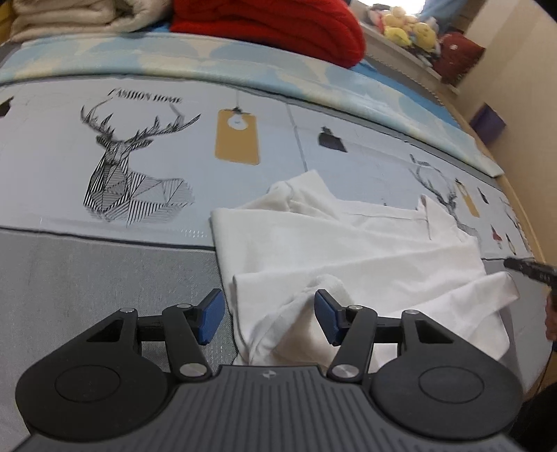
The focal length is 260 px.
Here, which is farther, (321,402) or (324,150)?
(324,150)

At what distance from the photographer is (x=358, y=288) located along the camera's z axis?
262 mm

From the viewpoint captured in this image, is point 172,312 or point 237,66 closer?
point 172,312

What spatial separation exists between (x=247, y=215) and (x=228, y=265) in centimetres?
5.7

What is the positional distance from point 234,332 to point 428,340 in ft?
0.539

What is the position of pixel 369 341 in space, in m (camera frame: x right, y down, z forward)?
(0.032, 0.035, 0.075)

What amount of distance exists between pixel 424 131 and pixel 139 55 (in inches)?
29.87

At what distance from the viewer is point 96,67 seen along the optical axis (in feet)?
1.061

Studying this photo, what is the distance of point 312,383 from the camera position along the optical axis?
0.056m

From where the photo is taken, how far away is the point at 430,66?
106.1 cm

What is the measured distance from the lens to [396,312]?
251 mm

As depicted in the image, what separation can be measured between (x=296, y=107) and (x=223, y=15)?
371mm

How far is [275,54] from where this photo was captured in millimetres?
554

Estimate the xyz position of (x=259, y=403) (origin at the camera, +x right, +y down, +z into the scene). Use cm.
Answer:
(-0.3, 3.9, 5.0)

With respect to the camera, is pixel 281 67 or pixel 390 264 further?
pixel 281 67

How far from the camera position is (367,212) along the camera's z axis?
1.122ft

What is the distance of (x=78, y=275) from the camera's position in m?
0.180
